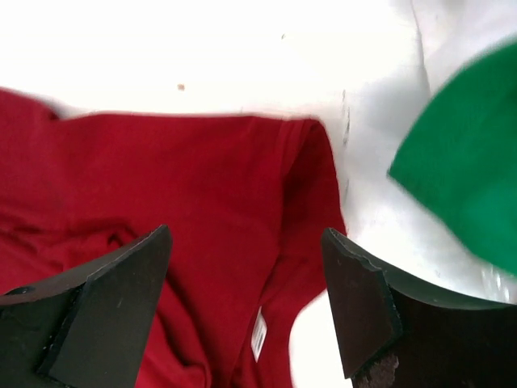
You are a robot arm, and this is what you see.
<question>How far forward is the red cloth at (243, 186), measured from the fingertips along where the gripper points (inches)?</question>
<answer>I'd say 2.2 inches.</answer>
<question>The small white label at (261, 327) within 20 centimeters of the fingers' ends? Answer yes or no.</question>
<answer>yes</answer>
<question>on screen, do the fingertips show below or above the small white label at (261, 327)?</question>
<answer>The fingertips appear above the small white label at (261, 327) in the photo.</answer>
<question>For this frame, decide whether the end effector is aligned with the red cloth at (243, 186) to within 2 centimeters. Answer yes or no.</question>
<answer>no</answer>
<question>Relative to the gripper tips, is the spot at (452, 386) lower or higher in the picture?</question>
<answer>In the picture, the spot at (452, 386) appears lower than the gripper tips.</answer>
